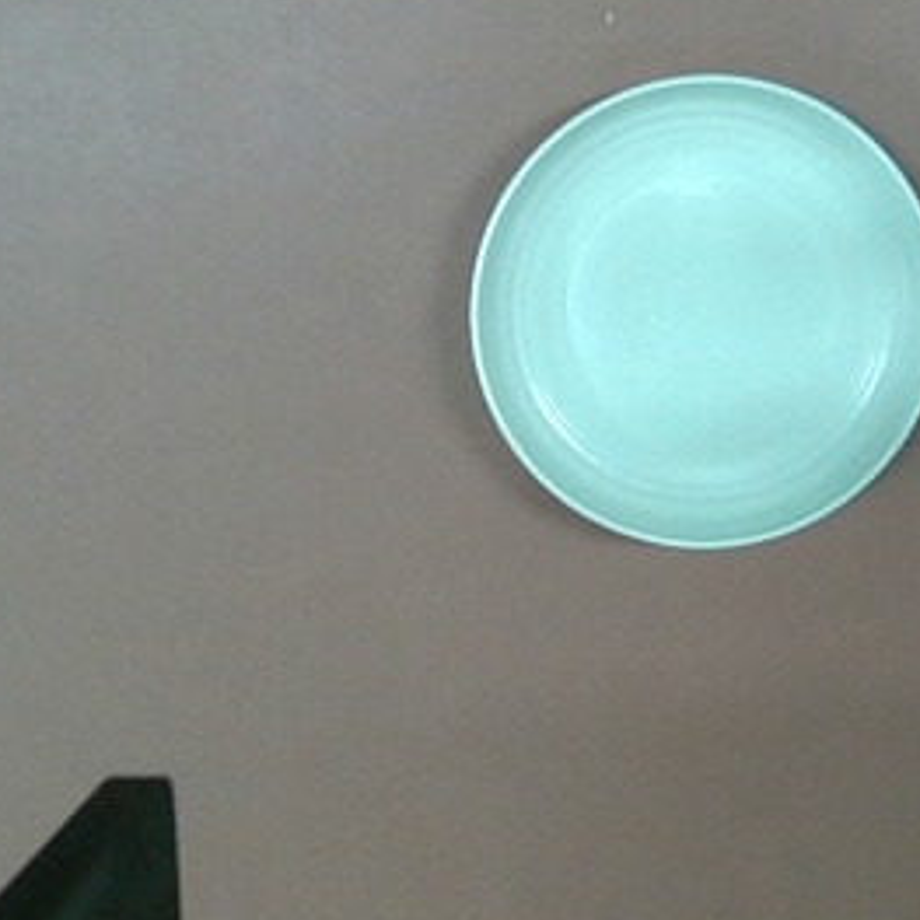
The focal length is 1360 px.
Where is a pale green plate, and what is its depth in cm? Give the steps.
Location: (708, 288)
Endpoints: (708, 78), (708, 547)
Size in pixels = 547 - 78 = 469 px
Physical size: about 18.5 cm
Depth = focal length * physical size / size in pixels = 1360 * 18.5 / 469 = 53.6 cm
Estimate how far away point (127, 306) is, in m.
0.545
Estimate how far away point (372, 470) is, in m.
0.558
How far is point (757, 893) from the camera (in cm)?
58.5
